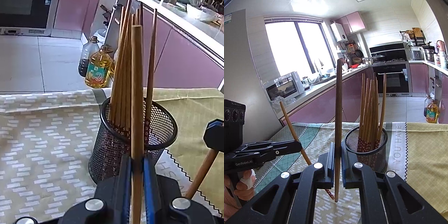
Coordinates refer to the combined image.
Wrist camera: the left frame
- For this image, determine the depth of the surface at (72, 211). Report lengths in millimetres.
- 76 mm.
- Tell me if the surface at (207, 191) is beyond 500 mm from the camera.
- No.
- Please tell me the depth of the surface at (195, 34) as seen from the camera. Report lengths in millimetres.
- 859 mm.
- Of the two, the surface at (90, 169) and the surface at (177, 84), which is closest to the camera?
- The surface at (90, 169).
- Guess how far the surface at (164, 69) is from the lens. Report lengths in millimetres.
- 1083 mm.
- Quick sanity check: the surface at (174, 13) more than 2000 mm out from the camera?
- No.
